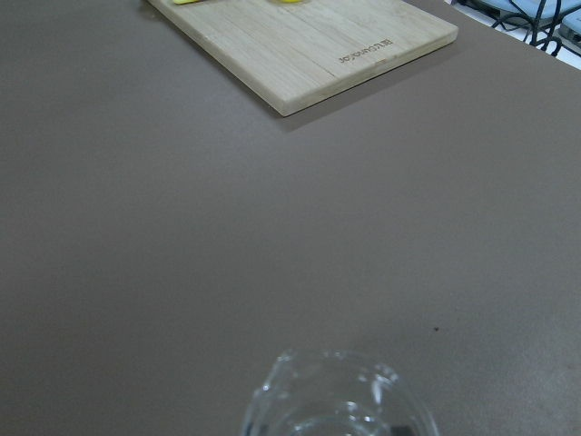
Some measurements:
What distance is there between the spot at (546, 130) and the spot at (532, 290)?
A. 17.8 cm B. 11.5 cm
A
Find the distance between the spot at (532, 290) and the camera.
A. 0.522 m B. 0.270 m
B
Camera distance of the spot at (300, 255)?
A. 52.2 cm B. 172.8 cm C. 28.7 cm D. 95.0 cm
C
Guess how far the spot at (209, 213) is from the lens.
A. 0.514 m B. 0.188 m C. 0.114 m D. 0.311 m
D
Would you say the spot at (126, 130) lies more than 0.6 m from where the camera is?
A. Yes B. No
B
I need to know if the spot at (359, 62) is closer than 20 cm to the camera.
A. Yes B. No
B
